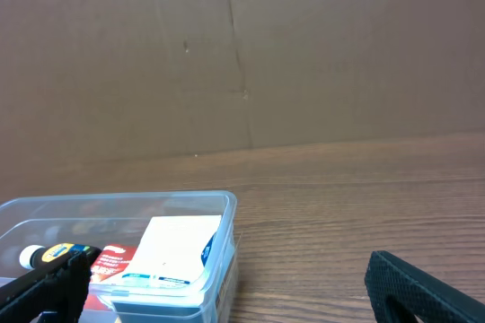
The axial distance from the jaws to the container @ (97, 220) is 23.5 centimeters.
Relative to my fingers, the container is on my left.
